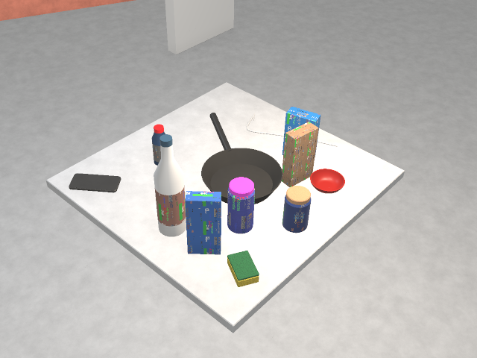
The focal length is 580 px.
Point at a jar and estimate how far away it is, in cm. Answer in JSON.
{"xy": [241, 205], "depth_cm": 149.3}
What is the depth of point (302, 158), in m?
1.677
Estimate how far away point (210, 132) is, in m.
1.926
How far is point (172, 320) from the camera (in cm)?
209.2
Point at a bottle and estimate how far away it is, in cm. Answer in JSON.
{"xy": [169, 192], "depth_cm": 145.1}
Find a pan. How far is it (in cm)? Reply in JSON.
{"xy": [240, 167], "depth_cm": 178.1}
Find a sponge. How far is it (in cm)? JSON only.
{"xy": [243, 268], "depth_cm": 143.4}
